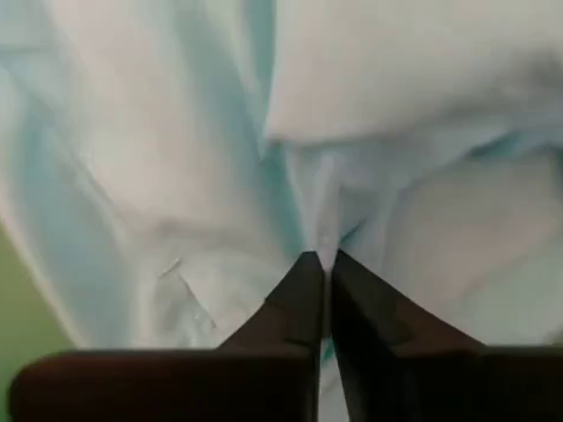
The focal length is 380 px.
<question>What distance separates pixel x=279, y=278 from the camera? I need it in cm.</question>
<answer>13.1 cm</answer>
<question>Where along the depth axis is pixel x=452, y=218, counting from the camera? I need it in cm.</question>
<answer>12.2 cm</answer>
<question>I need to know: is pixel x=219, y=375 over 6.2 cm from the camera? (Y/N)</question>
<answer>N</answer>
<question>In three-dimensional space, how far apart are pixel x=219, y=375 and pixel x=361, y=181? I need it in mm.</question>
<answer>97 mm</answer>
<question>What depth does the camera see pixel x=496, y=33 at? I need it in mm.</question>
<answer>110 mm</answer>
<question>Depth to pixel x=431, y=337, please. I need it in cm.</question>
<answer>6.0 cm</answer>
